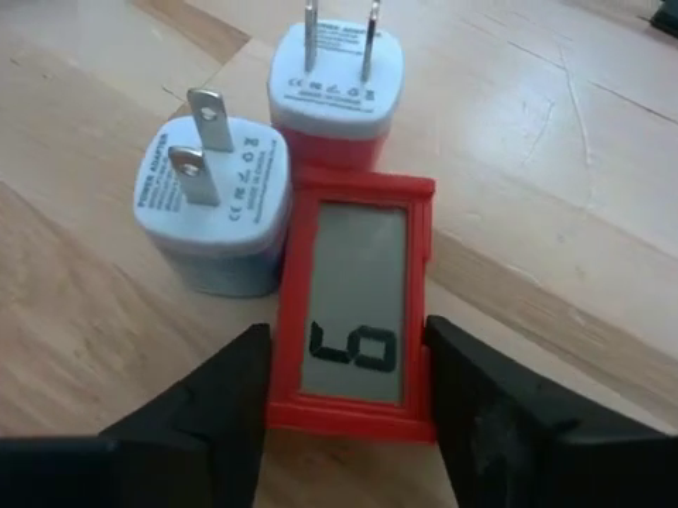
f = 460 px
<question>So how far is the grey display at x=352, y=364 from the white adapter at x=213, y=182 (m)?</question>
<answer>0.047 m</answer>
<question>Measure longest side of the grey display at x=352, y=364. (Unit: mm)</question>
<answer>Probably 43 mm.</answer>
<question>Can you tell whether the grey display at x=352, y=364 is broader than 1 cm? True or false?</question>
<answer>True.</answer>
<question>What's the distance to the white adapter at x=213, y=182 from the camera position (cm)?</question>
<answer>Roughly 8.6 cm.</answer>
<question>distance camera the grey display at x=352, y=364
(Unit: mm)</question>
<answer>Estimated at 97 mm.</answer>
